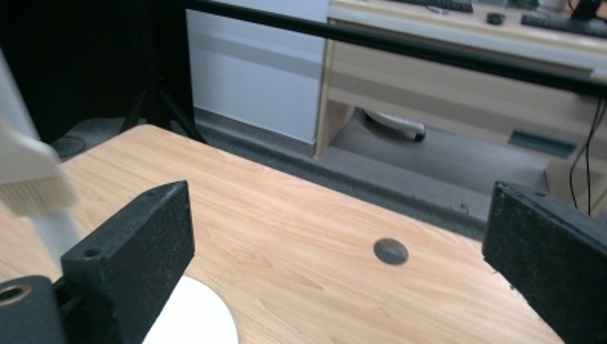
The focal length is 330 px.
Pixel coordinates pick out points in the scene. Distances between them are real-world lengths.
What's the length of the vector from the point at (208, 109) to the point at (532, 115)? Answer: 1.462m or so.
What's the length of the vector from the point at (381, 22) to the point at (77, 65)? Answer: 1.280m or so.
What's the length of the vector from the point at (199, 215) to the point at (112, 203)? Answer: 0.130m or so.
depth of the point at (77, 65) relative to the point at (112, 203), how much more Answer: 0.950m behind.
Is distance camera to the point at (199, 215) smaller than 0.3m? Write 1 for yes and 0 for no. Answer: 0
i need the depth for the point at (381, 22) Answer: Maybe 1.190m.
